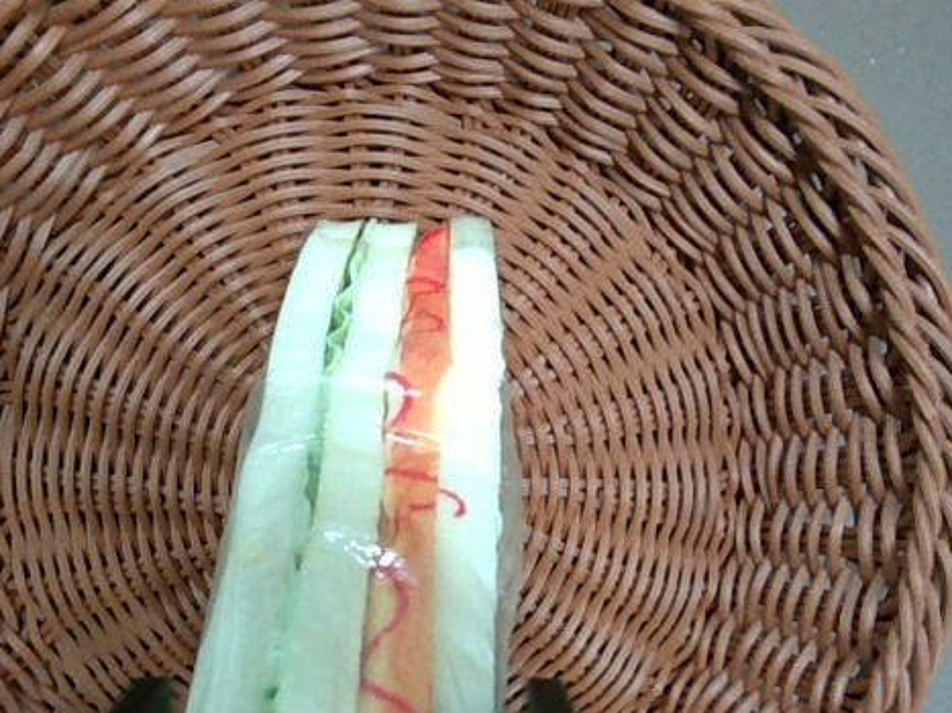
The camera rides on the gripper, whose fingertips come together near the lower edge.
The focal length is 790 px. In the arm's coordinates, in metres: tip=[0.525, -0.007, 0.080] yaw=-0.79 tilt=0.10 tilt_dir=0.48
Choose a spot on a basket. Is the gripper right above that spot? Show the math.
Basket: pixel (37, 233)
Going straight down, the gripper lands at: (354, 705)
Gap right in the picture: about -0.087 m
Gap up in the picture: about 0.109 m
Picture right, in the arm's axes = (cos(yaw), sin(yaw)) = (cos(-0.79), sin(-0.79)) = (0.704, -0.710)
Picture up, in the arm's axes = (-sin(yaw), cos(yaw)) = (0.710, 0.704)
Move = gap right * picture right + gap up * picture up = -0.087 * (0.704, -0.710) + 0.109 * (0.710, 0.704) = (0.016, 0.139) m
Goal = tip + move = (0.525, -0.007) + (0.016, 0.139) = (0.541, 0.132) m
Distance to move = sqrt(0.016^2 + 0.139^2) = 0.140 m
Lined up (within 0.02 m)? 0.140 >= 0.02, so no
